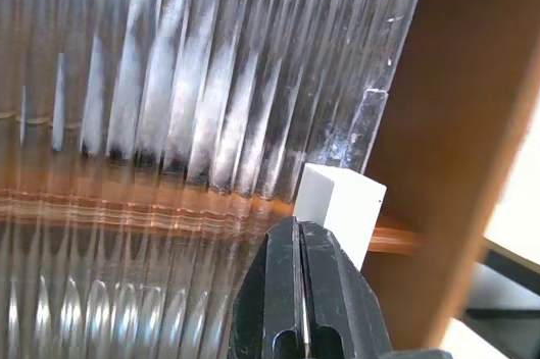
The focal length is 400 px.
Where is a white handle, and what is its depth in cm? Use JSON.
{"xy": [342, 209], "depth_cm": 11.0}
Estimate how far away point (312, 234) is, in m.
0.10
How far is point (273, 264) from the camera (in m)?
0.09
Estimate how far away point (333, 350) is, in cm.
6.7
